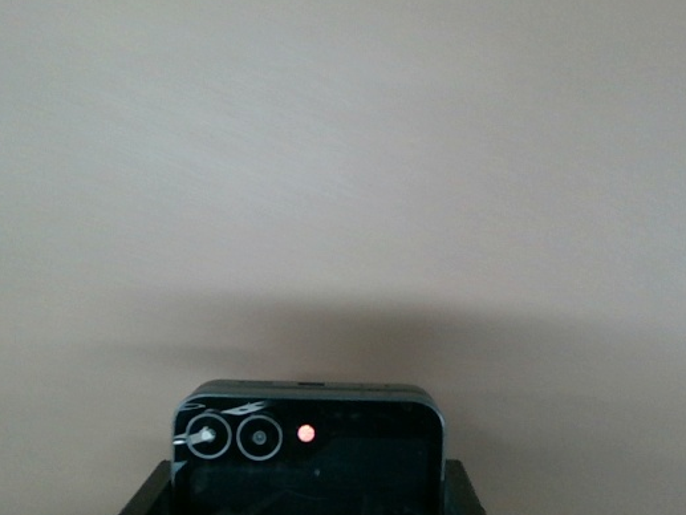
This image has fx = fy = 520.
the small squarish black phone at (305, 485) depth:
13.0 centimetres.
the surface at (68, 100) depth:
20.6 centimetres.
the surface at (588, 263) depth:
21.1 centimetres.
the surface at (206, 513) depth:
13.0 centimetres.
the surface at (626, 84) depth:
20.7 centimetres.
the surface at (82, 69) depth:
20.5 centimetres.
